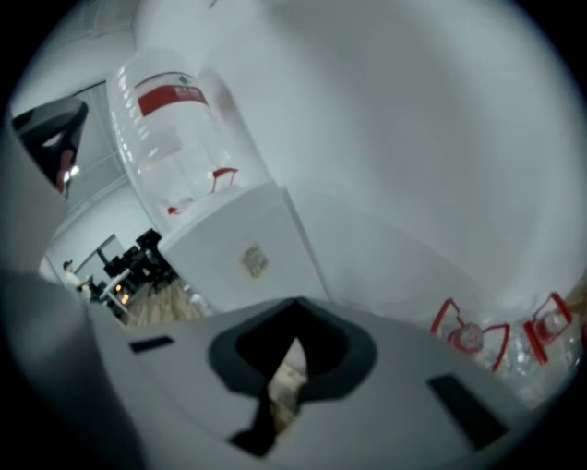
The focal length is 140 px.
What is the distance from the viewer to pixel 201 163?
0.284 meters

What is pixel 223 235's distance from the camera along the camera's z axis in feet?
0.749

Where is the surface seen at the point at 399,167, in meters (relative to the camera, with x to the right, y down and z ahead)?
(0.168, -0.107, 0.175)

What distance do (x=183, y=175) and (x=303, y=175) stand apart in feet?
0.994

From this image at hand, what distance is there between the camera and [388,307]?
37.3 centimetres

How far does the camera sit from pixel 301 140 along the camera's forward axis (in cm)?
24.1

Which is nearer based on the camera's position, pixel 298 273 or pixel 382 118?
pixel 382 118

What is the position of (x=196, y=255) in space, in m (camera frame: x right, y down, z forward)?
(-0.155, 0.033, 0.194)

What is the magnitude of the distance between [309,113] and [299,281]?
0.399m

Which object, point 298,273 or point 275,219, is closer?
point 275,219

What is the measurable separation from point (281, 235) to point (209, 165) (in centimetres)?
25.1

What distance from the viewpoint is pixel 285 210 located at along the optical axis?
1.113 feet

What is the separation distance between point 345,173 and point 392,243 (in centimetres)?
17.5

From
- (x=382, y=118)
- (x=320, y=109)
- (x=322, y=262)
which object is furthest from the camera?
(x=322, y=262)

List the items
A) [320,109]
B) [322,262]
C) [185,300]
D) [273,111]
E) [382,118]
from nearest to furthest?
[382,118] → [320,109] → [273,111] → [322,262] → [185,300]

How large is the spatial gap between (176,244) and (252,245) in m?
0.136

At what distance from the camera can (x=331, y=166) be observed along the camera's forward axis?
241 millimetres

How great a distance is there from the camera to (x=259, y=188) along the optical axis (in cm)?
28.2

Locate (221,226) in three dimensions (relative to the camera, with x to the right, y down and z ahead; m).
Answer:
(-0.124, -0.014, 0.225)

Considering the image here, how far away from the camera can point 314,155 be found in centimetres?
24.6

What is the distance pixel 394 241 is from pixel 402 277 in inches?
4.49

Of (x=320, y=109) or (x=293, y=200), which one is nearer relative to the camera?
(x=320, y=109)

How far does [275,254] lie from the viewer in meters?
0.319
